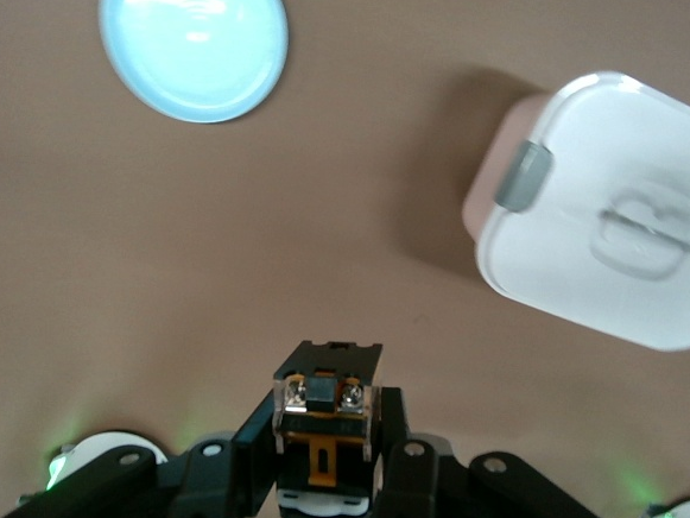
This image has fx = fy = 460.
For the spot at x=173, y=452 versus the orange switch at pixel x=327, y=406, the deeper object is the spot at x=173, y=452.
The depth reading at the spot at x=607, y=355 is 28.2 inches.
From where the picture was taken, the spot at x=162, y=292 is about 24.3 inches away.
